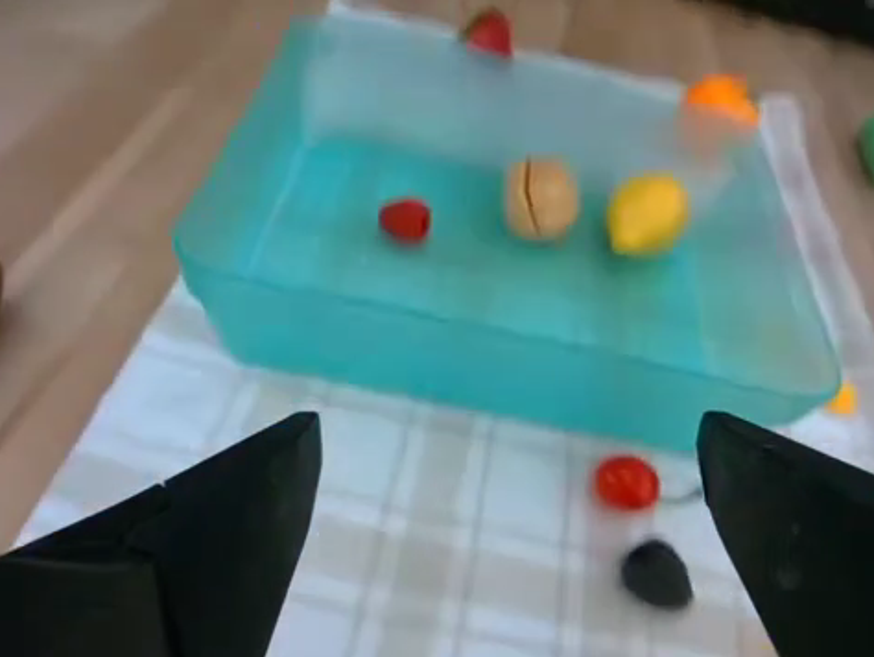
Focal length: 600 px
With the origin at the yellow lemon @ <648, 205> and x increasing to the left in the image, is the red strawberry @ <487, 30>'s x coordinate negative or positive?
positive
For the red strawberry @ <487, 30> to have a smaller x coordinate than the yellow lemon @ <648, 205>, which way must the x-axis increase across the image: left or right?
right
